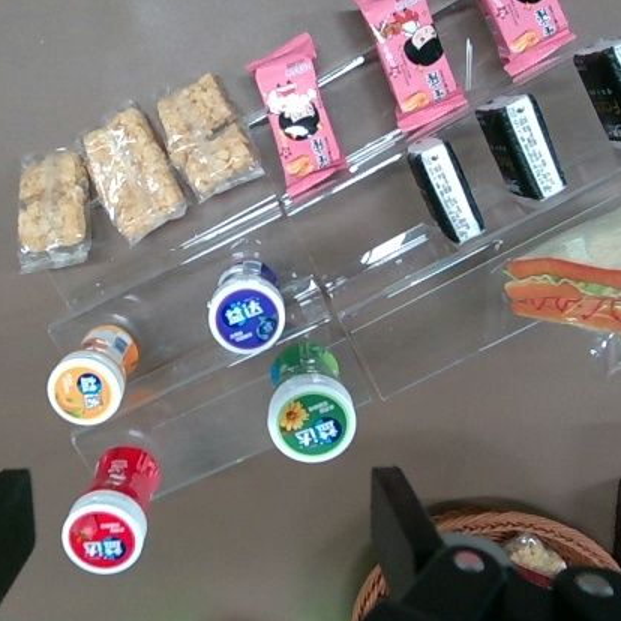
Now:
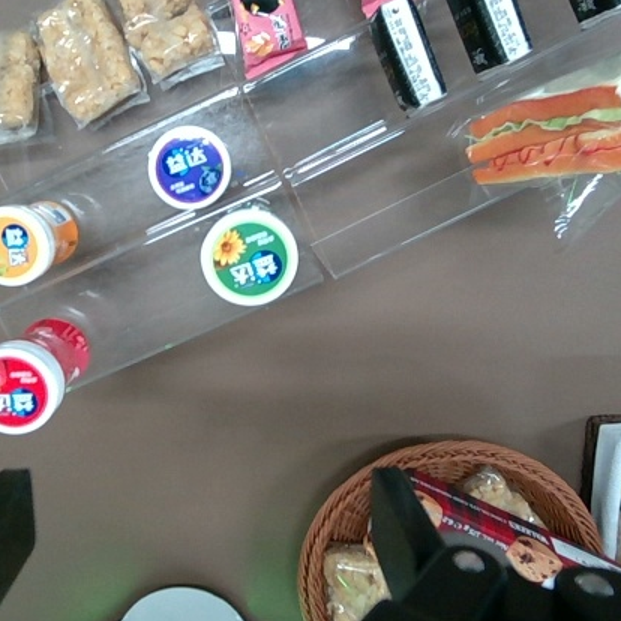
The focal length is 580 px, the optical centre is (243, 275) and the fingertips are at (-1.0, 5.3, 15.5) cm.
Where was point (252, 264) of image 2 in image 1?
[315, 429]
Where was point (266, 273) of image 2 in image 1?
[327, 436]
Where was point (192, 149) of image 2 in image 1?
[249, 302]
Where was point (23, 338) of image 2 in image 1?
[106, 484]
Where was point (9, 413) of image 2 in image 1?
[101, 557]
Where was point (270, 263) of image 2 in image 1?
[331, 427]
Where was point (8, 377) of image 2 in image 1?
[98, 528]
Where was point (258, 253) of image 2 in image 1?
[320, 419]
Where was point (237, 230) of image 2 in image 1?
[300, 401]
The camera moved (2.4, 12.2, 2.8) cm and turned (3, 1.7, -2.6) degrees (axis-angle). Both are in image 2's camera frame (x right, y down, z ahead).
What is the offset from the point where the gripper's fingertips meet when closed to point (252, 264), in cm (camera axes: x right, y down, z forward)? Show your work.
Same point in image 1: (315, 429)
Lens distortion: small
Without the rotation = (315, 429) rotated by (-3, -1.7, 2.6) degrees = (291, 464)
Parallax in y = 464 - 264 = 200 px
Pixels from centre = 464 - 275 = 189 px
Depth = (focal length × move down - pixels from centre × move ahead) / parallax = (580 × 12.2 - 189 × 2.8) / 200 = (7076 - 529.2) / 200 = 6546.8 / 200 = 32.7 cm
Right of the camera = (x - centre x) × depth / focal length = (252 - 243) × 32.7 / 580 = 0.5 cm
Down from the camera = (y - centre y) × depth / focal length = (264 - 275) × 32.7 / 580 = -0.6 cm
Offset = (right, down, depth) - fingertips = (0.5, -0.6, 32.7) - (-1.0, 5.3, 15.5) = (1.5, -5.9, 17.2) cm
Between the fingers? no
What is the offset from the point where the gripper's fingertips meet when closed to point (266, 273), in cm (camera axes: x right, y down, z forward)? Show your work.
Same point in image 1: (327, 436)
Lens distortion: small
Without the rotation = (327, 436) rotated by (-3, -1.7, 2.6) degrees = (303, 472)
Parallax in y = 472 - 273 = 199 px
Pixels from centre = 472 - 275 = 197 px
Depth = (focal length × move down - pixels from centre × move ahead) / parallax = (580 × 12.2 - 197 × 2.8) / 199 = (7076 - 551.6) / 199 = 6524.4 / 199 = 32.8 cm
Right of the camera = (x - centre x) × depth / focal length = (266 - 243) × 32.8 / 580 = 1.3 cm
Down from the camera = (y - centre y) × depth / focal length = (273 - 275) × 32.8 / 580 = -0.1 cm
Offset = (right, down, depth) - fingertips = (1.3, -0.1, 32.8) - (-1.0, 5.3, 15.5) = (2.3, -5.4, 17.3) cm
Between the fingers? no
